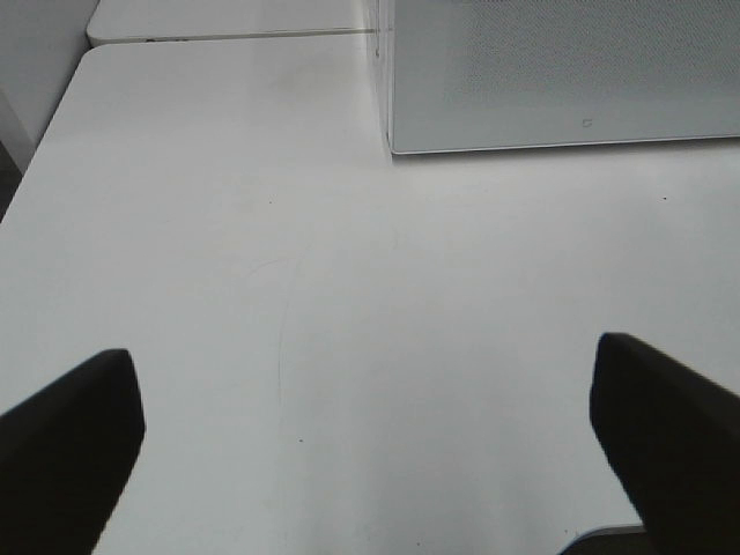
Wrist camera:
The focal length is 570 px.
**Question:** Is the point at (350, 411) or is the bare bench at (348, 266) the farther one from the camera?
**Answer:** The bare bench at (348, 266)

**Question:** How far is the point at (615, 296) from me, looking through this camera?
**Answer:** 43.9 cm

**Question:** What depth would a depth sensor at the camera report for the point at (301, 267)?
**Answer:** 46.9 cm

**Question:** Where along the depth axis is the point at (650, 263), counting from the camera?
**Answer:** 45.9 cm

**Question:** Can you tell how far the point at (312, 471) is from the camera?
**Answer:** 35.9 cm

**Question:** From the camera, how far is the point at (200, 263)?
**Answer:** 47.5 cm

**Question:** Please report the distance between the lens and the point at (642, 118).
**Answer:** 52.1 cm

